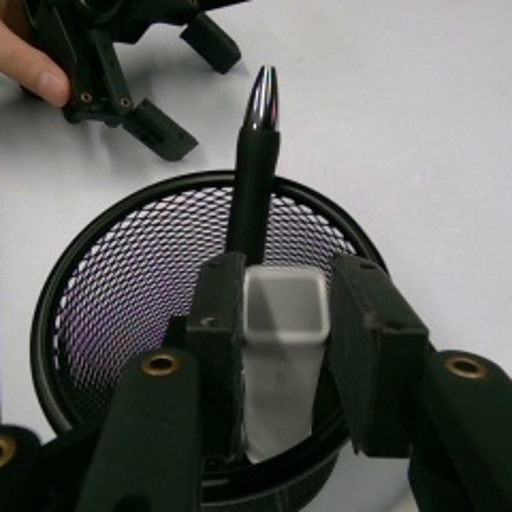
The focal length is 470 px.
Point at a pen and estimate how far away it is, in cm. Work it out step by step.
Pixel: (254, 161)
Endpoints: (235, 163), (275, 167)
Size in the image = sqrt((275 - 235)**2 + (167 - 163)**2) = 40 px
Actual size ~ 1.1 cm
Depth = focal length * actual size / size in the image = 470 * 1.1 / 40 = 12.9 cm
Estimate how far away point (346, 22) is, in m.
0.37
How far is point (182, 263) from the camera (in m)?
0.16
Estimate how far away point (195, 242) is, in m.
0.15
